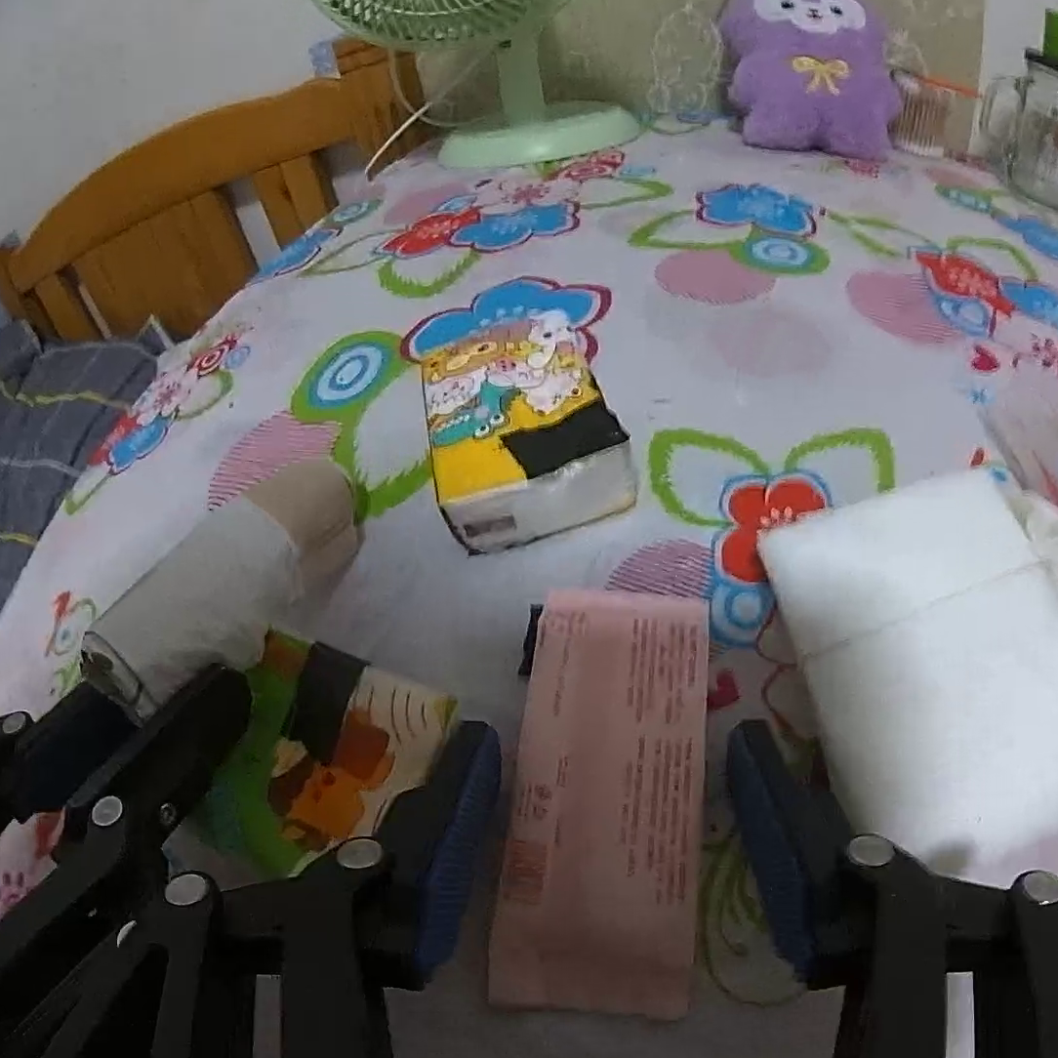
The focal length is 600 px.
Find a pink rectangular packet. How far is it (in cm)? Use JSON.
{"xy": [596, 901], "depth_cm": 10.5}
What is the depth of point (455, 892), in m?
0.080
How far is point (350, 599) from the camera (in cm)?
15.7
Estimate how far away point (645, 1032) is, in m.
0.094
